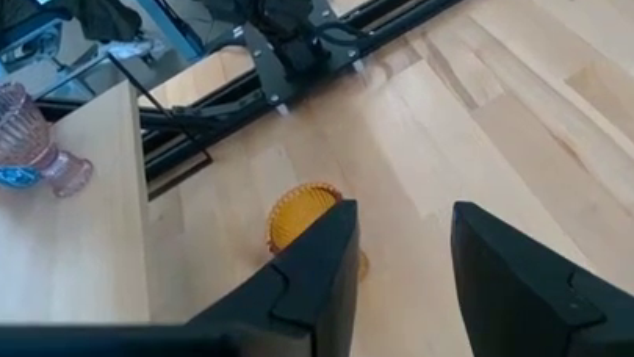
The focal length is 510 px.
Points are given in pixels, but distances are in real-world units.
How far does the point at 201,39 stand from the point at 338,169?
1678 mm

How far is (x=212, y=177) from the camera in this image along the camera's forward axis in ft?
2.029

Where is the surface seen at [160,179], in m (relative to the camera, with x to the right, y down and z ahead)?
(-0.193, -0.001, 0.654)

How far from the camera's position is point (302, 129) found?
0.596 meters

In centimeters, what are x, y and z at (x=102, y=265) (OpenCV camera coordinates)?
(-15.3, 6.1, 38.4)

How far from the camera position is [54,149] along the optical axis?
46.1cm

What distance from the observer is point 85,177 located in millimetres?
458

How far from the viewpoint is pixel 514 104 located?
483 millimetres

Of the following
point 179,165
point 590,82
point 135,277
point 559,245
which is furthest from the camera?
point 179,165

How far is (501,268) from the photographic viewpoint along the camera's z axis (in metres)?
0.076

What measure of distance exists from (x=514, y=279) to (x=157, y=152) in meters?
0.630

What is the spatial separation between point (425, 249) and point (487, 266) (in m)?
0.368

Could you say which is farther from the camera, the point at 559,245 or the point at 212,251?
the point at 212,251

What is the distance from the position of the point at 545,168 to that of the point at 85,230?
38.4 cm

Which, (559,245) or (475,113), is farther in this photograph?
(475,113)

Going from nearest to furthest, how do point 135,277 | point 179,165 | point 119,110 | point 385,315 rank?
point 135,277, point 385,315, point 119,110, point 179,165

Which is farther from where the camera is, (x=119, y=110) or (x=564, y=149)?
(x=119, y=110)

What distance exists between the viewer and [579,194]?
404mm

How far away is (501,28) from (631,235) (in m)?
0.280

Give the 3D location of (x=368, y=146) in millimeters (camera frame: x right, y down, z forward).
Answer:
(56, -35, 538)

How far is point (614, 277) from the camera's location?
14.14 inches

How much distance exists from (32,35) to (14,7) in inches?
5.06

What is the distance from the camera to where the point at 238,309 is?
6.4 cm
